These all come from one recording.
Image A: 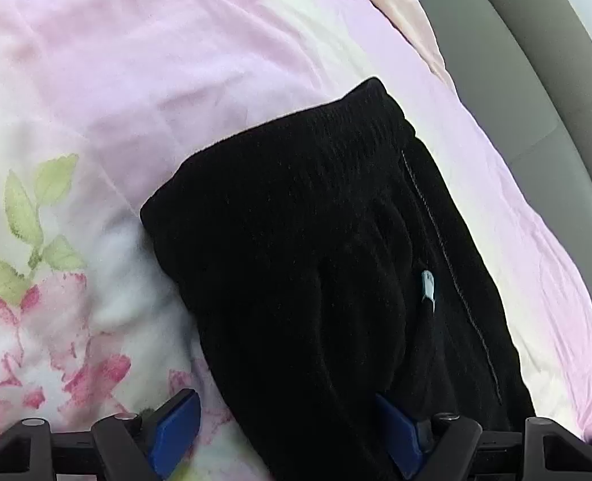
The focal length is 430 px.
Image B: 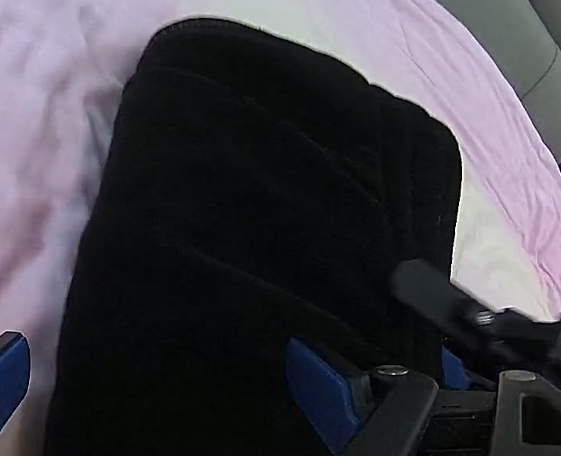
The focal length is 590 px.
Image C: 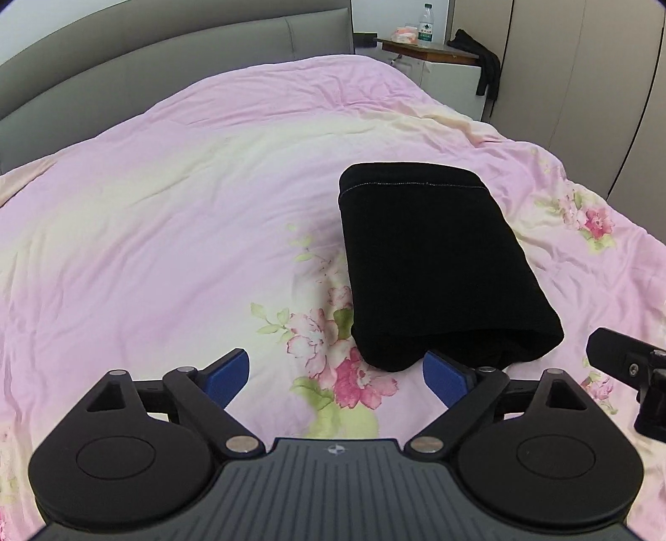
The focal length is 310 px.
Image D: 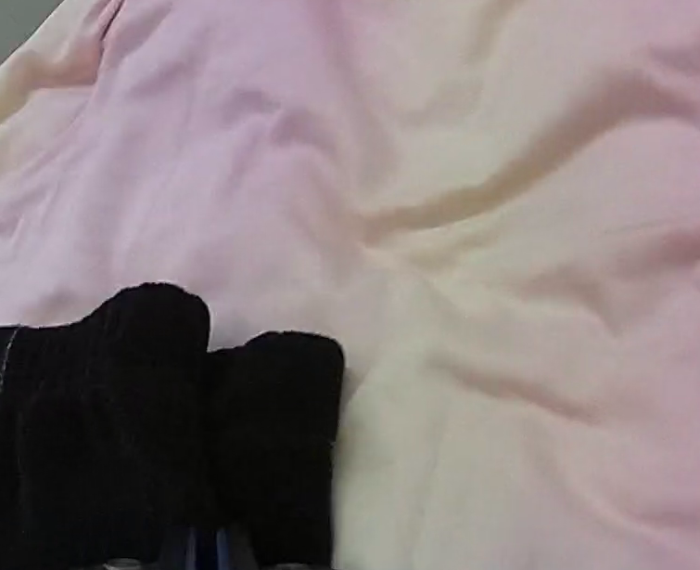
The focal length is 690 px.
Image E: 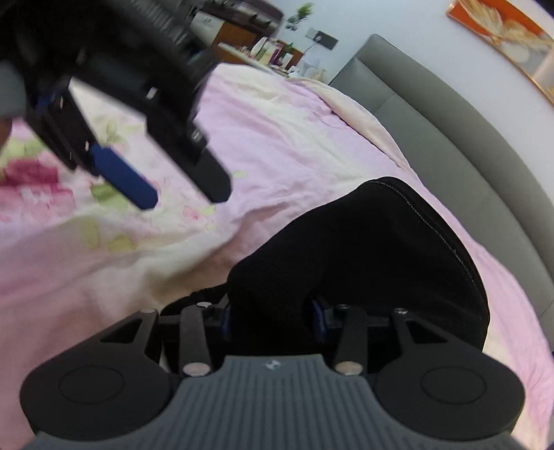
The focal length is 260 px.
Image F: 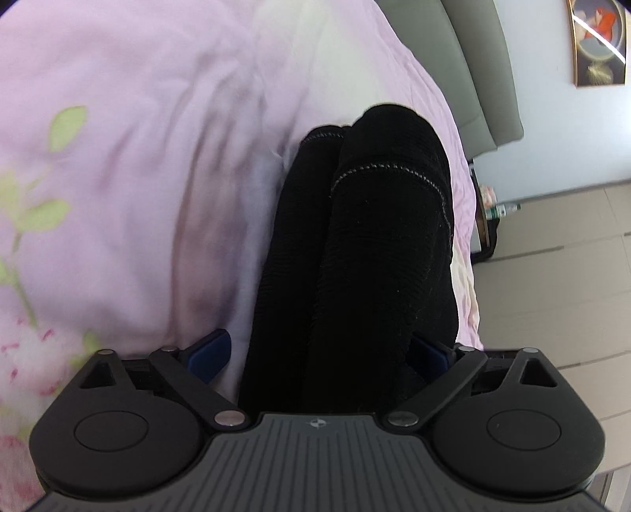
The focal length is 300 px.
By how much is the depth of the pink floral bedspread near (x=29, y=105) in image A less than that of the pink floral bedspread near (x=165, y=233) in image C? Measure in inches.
13 inches

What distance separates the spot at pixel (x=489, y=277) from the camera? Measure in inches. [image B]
24 inches

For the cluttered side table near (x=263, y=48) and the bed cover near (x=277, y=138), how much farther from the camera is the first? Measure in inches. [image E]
32 inches

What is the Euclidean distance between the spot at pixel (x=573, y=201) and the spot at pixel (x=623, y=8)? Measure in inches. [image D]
3 inches

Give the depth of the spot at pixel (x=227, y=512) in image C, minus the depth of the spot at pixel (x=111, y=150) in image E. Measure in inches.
-3 inches

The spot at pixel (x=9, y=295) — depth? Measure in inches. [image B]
7 inches

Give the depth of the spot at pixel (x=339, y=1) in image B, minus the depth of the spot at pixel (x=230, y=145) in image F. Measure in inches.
19 inches

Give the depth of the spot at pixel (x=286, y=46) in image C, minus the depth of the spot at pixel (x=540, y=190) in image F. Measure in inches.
-28 inches

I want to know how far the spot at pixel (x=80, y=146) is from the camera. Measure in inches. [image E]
4 inches

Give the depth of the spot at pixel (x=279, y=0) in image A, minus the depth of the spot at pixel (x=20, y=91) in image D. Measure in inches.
-3 inches

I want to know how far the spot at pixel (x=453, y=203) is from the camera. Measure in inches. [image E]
36 inches

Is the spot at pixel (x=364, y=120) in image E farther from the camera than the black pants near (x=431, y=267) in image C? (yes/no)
yes

